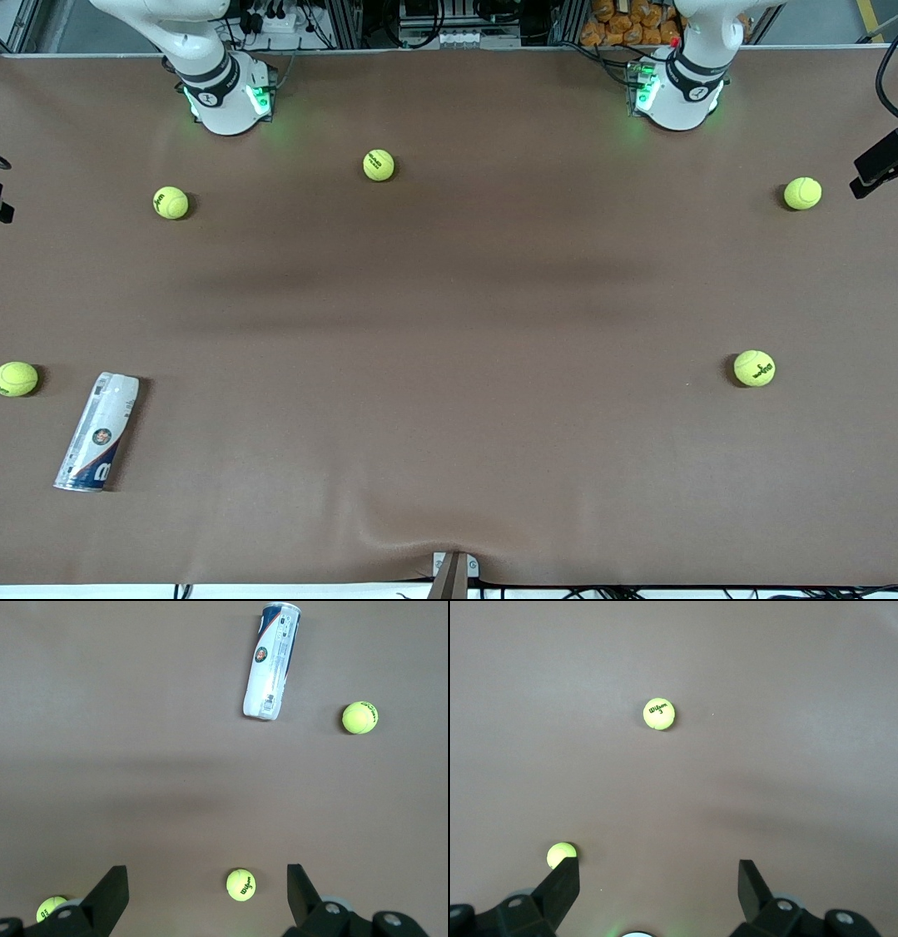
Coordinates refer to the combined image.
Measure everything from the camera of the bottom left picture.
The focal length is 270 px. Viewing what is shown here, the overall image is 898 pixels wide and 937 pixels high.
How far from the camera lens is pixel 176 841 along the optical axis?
65.1 centimetres

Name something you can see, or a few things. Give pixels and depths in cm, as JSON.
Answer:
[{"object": "brown table", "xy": [139, 740], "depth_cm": 61.2}]

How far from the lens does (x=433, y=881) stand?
0.649 metres

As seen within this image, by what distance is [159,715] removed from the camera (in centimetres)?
60.1

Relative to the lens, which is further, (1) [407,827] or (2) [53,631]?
(1) [407,827]

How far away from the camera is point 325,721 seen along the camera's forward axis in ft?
1.951

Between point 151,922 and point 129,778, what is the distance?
0.379m

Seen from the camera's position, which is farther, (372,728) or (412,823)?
(412,823)

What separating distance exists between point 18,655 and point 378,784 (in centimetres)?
85.1

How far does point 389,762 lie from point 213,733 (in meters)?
0.399

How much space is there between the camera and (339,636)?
56.5 centimetres

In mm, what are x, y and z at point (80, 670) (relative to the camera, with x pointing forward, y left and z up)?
(589, 319, 220)

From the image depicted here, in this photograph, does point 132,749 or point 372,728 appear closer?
point 372,728

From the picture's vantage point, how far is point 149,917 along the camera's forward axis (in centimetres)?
68.7

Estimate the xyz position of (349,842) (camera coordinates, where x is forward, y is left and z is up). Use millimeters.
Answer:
(639, -293, -171)

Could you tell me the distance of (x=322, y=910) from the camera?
104mm

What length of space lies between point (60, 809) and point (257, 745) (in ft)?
1.613

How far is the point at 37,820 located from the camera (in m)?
0.650
